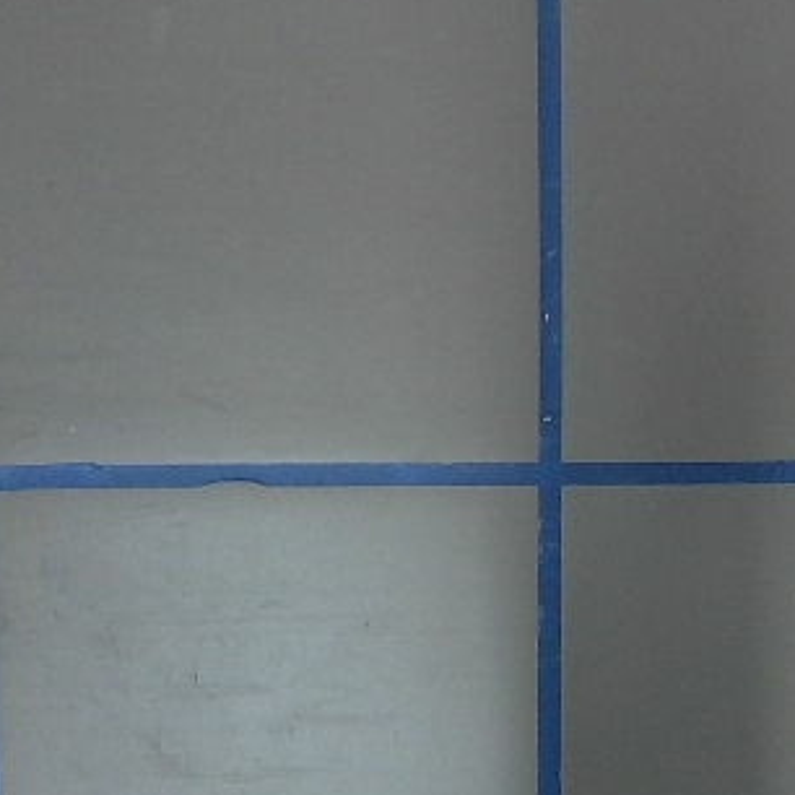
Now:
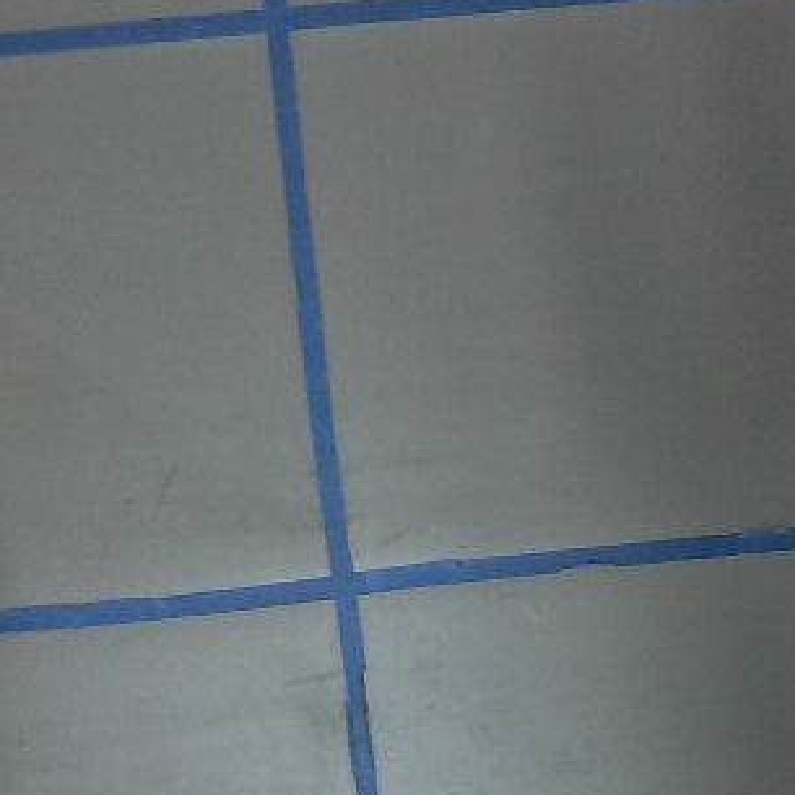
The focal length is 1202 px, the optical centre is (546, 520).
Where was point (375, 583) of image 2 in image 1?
[7, 480]
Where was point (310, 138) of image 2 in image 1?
out of view
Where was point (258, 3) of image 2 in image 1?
out of view
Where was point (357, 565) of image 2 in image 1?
out of view
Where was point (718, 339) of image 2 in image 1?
[387, 261]
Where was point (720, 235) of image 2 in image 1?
[397, 154]
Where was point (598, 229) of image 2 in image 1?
[270, 135]
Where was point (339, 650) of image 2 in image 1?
out of view
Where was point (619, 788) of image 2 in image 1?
[249, 716]
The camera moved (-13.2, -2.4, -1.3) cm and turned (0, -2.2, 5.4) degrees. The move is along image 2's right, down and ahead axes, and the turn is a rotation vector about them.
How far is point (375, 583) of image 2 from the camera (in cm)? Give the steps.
In image 1: (7, 480)
Lens distortion: small
Without the rotation = (7, 480) rotated by (0, 2.2, -5.4) degrees = (60, 529)
Disparity in x = 60 - 375 = -315 px
Pixels from centre = 60 - 546 = -486 px
Depth = (focal length · move right - pixels from centre · move ahead) / disparity = (1202 · (-13.2) - (-486) · (-1.3)) / (-315) = (-15866.4 - 631.8) / (-315) = -16498.2 / (-315) = 52.4 cm
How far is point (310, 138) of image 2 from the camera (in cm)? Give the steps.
In image 1: out of view, so can't triangulate
Estimated depth ≈ 51.0 cm
